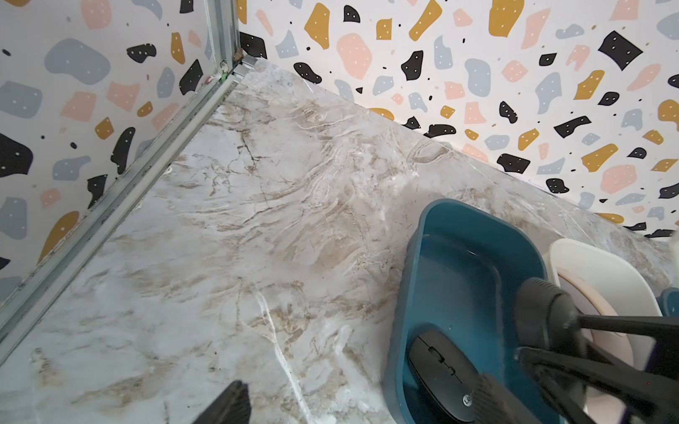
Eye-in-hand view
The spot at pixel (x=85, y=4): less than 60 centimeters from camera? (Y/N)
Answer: Y
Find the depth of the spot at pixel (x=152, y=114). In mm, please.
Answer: approximately 391 millimeters
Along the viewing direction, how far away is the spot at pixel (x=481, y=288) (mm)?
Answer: approximately 346 millimeters
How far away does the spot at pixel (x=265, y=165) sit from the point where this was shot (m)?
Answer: approximately 0.374 meters
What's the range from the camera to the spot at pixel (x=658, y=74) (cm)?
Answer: approximately 35.3 centimeters
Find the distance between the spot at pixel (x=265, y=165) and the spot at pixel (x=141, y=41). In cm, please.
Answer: approximately 17.9 centimeters
